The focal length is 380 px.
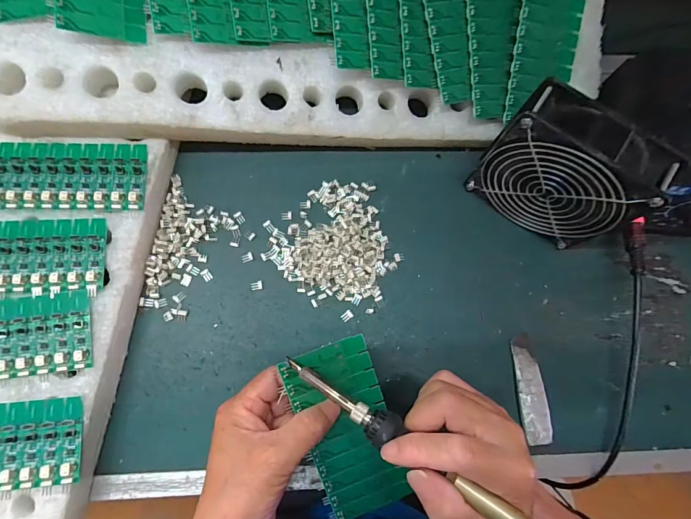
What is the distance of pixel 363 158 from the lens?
1.289 ft

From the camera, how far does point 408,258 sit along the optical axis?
0.37 meters

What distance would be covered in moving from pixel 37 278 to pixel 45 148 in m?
0.12

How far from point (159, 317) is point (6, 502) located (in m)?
0.17

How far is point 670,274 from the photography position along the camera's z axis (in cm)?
38.6

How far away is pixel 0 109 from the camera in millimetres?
301

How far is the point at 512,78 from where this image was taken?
1.169ft

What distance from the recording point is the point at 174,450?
1.019ft

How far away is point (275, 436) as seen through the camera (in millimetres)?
233

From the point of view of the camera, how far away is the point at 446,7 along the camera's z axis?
0.35 meters

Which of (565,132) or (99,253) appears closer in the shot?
(565,132)

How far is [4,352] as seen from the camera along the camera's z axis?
11.16 inches

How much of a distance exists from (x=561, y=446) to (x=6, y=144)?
55.2 cm

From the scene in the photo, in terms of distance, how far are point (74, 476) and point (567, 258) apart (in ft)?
1.52

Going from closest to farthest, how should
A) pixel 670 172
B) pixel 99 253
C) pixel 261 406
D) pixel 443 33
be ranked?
pixel 261 406
pixel 670 172
pixel 99 253
pixel 443 33

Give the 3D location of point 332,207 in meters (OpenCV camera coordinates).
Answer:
(-0.013, -0.049, 0.373)

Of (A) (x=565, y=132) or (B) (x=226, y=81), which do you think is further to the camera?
(B) (x=226, y=81)

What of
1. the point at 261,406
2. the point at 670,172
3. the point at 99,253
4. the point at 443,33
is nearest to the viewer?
the point at 261,406

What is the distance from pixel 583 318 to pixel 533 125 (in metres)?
0.20

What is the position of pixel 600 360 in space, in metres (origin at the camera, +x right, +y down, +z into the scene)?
(0.241, 0.097, 0.360)

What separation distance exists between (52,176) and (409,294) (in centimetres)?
33.2

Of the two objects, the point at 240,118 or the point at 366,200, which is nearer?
the point at 240,118

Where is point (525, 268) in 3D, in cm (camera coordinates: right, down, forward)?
(17.6, 1.0, 37.6)
